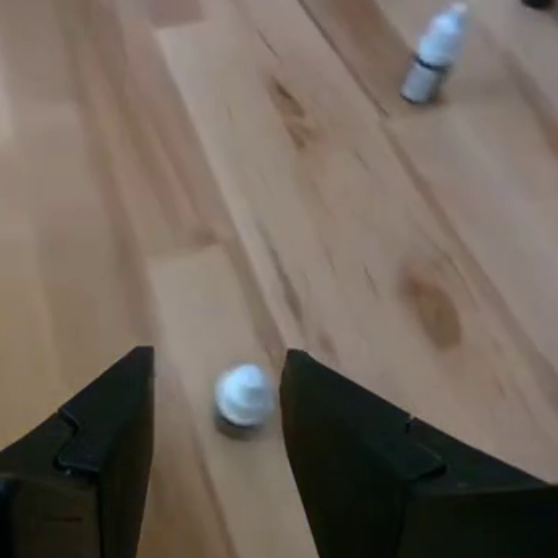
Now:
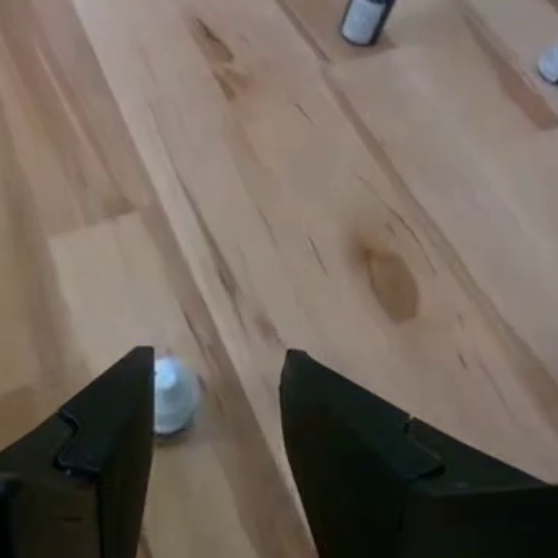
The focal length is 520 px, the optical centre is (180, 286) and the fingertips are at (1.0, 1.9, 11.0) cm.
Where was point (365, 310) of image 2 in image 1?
[413, 337]
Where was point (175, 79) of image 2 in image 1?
[254, 131]
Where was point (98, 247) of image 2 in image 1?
[188, 272]
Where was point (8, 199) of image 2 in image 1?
[113, 229]
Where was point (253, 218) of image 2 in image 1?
[318, 252]
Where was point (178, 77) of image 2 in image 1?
[256, 130]
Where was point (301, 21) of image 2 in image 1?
[365, 82]
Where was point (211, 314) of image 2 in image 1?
[280, 332]
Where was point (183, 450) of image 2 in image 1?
[253, 443]
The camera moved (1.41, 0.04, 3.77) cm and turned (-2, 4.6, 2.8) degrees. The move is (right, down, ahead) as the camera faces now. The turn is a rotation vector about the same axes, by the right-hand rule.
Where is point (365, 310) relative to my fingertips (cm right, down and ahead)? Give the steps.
Same point in image 1: (413, 337)
Lens distortion: small
Corrected for the turn = (413, 337) rotated by (2, -4.6, -2.8) degrees = (366, 307)
Shift in y = 307 - 310 = -3 px, too small to triangulate
Depth ~ 18.7 cm
Right of the camera = (x - centre x) * depth / focal length = (365 - 180) * 18.7 / 520 = 6.7 cm
Down from the camera = (y - centre y) * depth / focal length = (310 - 286) * 18.7 / 520 = 0.9 cm
Offset = (right, down, depth) - fingertips = (6.7, 0.9, 18.7) - (1.0, 1.9, 11.0) = (5.7, -1.0, 7.7) cm
Would closing now pinch that exact spot? no
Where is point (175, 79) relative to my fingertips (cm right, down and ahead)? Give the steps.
Same point in image 1: (254, 131)
Lens distortion: small
Corrected for the turn = (254, 131) rotated by (2, -4.6, -2.8) degrees = (204, 110)
Shift in y = 110 - 79 = 31 px
Pixels from centre = 110 - 286 = -176 px
Depth = (focal length * move down - pixels from centre * move ahead) / shift = (520 * 0.04 - (-176) * 3.77) / 31 = (20.8 - (-663.52)) / 31 = 684.32 / 31 = 22.1 cm
Right of the camera = (x - centre x) * depth / focal length = (175 - 180) * 22.1 / 520 = -0.2 cm
Down from the camera = (y - centre y) * depth / focal length = (79 - 286) * 22.1 / 520 = -8.8 cm
Offset = (right, down, depth) - fingertips = (-0.2, -8.8, 22.1) - (1.0, 1.9, 11.0) = (-1.2, -10.7, 11.1) cm
Would closing now pinch that exact spot? no
